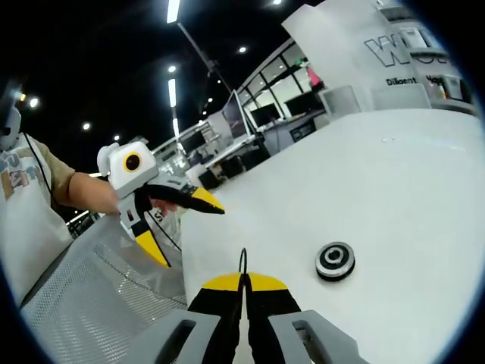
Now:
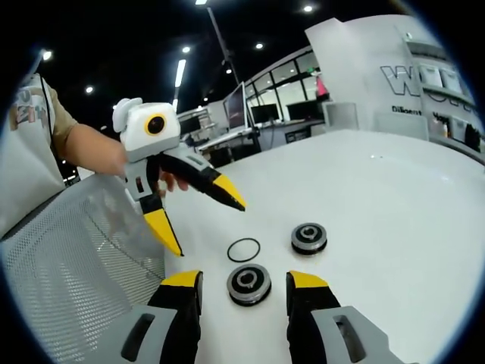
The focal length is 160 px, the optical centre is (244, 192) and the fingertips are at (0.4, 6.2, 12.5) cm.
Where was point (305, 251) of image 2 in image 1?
[332, 278]
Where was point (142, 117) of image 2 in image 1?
[120, 159]
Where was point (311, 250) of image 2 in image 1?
[339, 276]
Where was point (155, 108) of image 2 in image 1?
[128, 149]
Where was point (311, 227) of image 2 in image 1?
[336, 248]
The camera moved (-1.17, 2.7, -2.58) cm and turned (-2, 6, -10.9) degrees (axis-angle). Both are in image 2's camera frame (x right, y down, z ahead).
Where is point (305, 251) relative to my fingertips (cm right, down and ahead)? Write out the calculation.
Match in image 1: (332, 278)
Lens distortion: too large to triangulate
Depth by eye ≈ 15.8 cm
Right of the camera ≈ 6.6 cm
Down from the camera ≈ 6.4 cm
Offset = (right, down, depth) − fingertips = (6.6, 6.4, 15.8) − (0.4, 6.2, 12.5) = (6.2, 0.2, 3.3) cm
Between the fingers? no
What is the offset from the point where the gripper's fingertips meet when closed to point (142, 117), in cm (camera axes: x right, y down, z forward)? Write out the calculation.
Match in image 1: (120, 159)
Lens distortion: large, but it mostly cancels out here
Without the rotation = (120, 159) rotated by (2, -6, 10.9) degrees = (99, 123)
Parallax in x = 99 − 142 = -43 px
Pixels from centre = 99 − 244 = -145 px
Depth = (focal length × move right − pixels from centre × move ahead) / parallax = (160 × (-1.17) − (-145) × (-2.58)) / (-43) = (-187.2 − 374.1) / (-43) = -561.3 / (-43) = 13.1 cm
Right of the camera ≈ -10.8 cm
Down from the camera ≈ -7.9 cm
Offset = (right, down, depth) − fingertips = (-10.8, -7.9, 13.1) − (0.4, 6.2, 12.5) = (-11.2, -14.1, 0.6) cm
Between the fingers? no
